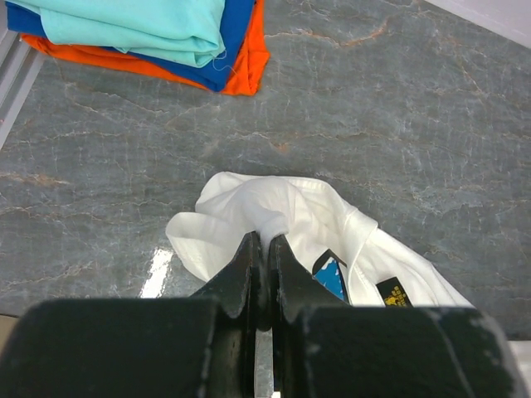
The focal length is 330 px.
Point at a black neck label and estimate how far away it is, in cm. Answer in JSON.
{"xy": [392, 290], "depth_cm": 31.2}
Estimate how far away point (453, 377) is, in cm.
2.9
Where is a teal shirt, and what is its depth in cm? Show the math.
Position in the image: (176, 31)
Edge pixels: (46, 33), (219, 33)
Size in pixels = 219 - 46 = 173 px
Actual size ~ 14.9 cm
Depth = focal length * actual size / size in pixels = 330 * 14.9 / 173 = 28.4 cm
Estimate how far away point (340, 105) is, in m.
0.384
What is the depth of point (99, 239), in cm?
31.5
